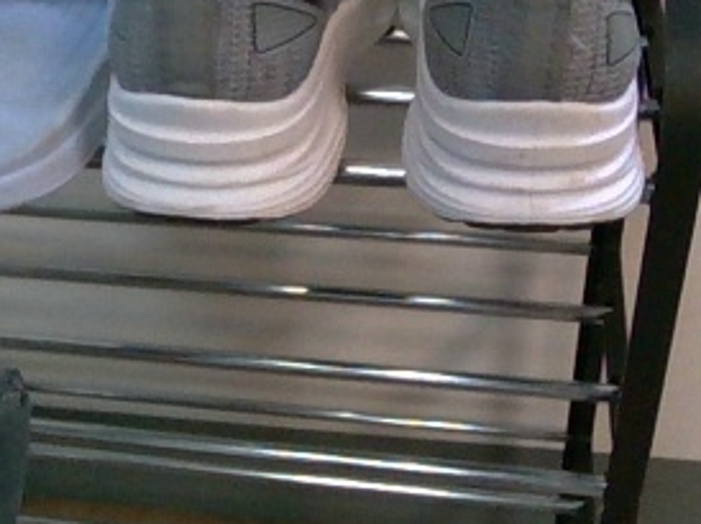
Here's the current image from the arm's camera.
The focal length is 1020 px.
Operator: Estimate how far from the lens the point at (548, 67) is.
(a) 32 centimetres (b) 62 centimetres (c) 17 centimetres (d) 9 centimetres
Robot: a
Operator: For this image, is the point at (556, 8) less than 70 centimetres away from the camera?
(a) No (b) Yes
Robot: b
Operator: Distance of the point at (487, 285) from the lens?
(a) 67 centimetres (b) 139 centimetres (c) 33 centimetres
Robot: a
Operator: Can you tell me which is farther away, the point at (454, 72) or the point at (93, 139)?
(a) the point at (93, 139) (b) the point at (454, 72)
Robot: a
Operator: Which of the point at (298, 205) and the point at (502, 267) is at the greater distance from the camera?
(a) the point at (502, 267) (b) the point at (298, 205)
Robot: a
